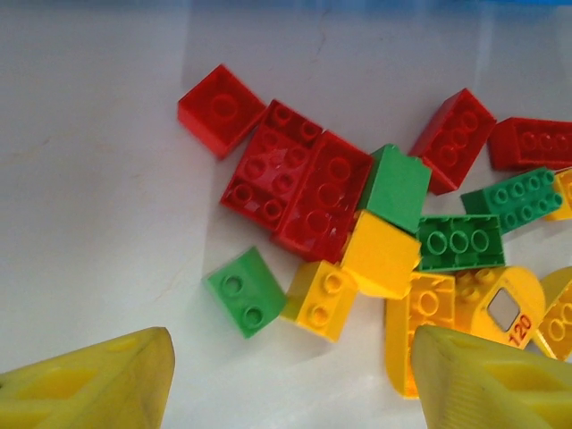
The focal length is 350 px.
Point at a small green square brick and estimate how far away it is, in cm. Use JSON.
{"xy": [243, 291], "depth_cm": 15.4}
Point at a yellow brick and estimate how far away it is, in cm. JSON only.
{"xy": [320, 300], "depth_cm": 16.3}
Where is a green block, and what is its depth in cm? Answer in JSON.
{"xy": [396, 188], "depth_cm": 18.4}
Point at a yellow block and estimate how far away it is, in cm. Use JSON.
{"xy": [380, 254], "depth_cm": 17.5}
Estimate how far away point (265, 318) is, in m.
0.155
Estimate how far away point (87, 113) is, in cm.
17.0
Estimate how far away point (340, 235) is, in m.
0.177
